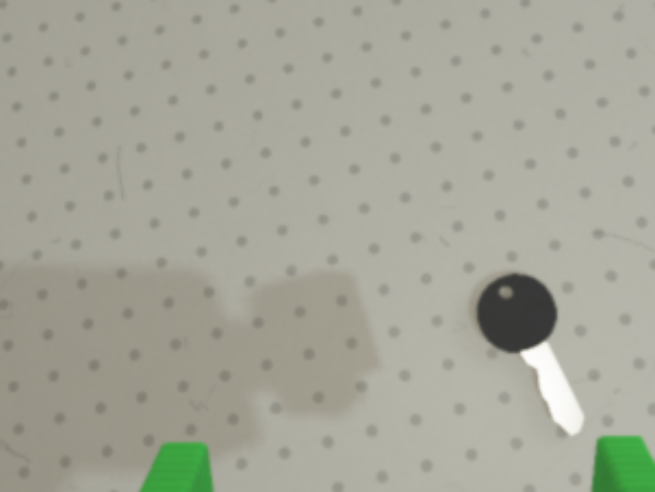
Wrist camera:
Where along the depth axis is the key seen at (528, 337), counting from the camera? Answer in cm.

21.1 cm

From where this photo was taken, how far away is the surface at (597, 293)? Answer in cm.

21.4 cm

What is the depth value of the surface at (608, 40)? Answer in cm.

23.1 cm

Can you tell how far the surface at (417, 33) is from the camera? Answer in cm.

24.4 cm

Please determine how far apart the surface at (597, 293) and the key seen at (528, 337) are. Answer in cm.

2.5 cm

